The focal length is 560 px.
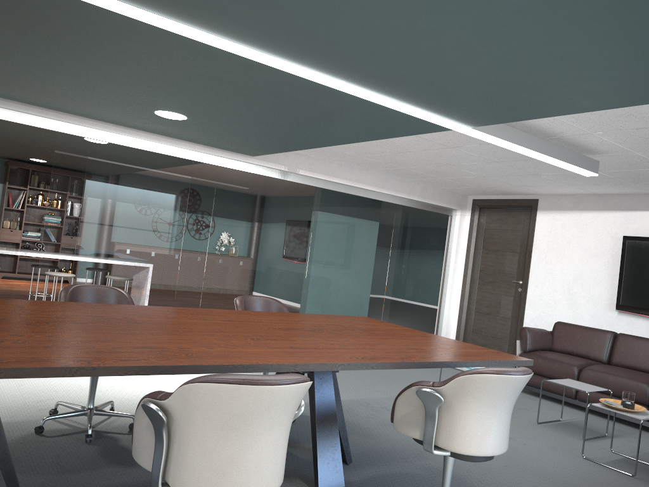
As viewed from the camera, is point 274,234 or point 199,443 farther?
point 274,234

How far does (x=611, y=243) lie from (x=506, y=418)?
15.6ft

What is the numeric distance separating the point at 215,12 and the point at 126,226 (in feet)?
11.3

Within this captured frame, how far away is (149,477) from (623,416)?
3992 mm

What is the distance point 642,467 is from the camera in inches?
144

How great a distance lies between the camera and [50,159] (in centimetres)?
884

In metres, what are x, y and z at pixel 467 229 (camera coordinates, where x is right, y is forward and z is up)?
(2.02, 7.95, 0.20)

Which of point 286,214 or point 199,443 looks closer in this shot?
point 199,443

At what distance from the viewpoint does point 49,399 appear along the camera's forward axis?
3.50 m

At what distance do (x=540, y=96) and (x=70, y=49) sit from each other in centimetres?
247

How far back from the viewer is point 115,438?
2.99 metres

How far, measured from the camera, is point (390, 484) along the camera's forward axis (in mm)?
2856

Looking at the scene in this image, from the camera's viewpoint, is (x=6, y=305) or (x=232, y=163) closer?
(x=6, y=305)

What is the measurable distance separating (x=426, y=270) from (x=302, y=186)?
2335 mm

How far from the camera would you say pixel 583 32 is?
2039 mm

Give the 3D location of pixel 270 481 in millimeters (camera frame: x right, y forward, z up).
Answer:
(-157, 1645, -696)

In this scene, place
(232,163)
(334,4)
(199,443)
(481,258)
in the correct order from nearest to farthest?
1. (199,443)
2. (334,4)
3. (232,163)
4. (481,258)

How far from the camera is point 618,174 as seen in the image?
17.0 ft

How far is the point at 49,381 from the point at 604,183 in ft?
17.6

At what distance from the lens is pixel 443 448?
88.9 inches

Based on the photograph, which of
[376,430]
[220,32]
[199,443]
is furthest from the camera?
[376,430]

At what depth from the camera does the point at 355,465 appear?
3.05 metres

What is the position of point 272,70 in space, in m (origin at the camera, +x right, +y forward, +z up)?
(-0.27, 2.94, 0.90)
